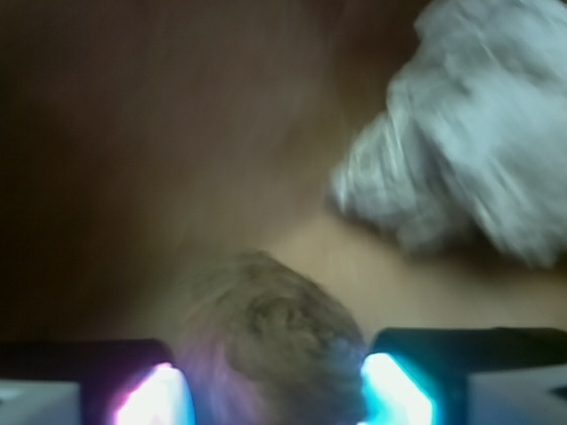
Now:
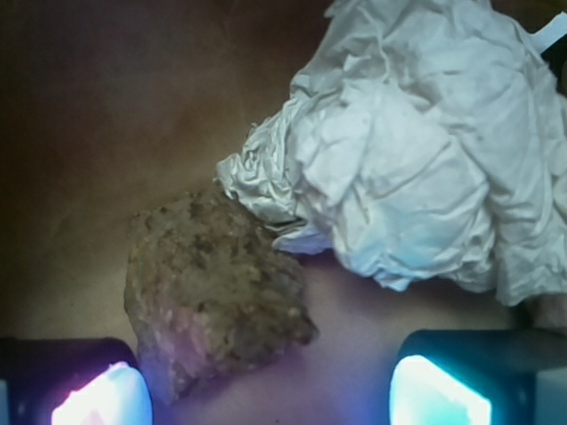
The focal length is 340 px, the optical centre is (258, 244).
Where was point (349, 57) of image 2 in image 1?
[448, 56]
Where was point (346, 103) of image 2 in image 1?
[468, 88]
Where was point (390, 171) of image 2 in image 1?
[520, 136]
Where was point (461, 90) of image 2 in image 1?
[562, 63]
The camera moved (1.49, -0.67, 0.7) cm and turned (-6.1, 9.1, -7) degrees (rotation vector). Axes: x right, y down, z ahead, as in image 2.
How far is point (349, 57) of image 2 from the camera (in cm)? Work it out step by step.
In image 1: (448, 56)
Lens distortion: too large to triangulate
Depth ≈ 5.1 cm
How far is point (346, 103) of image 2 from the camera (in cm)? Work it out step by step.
In image 1: (468, 88)
Lens distortion: too large to triangulate
Depth ≈ 4.2 cm
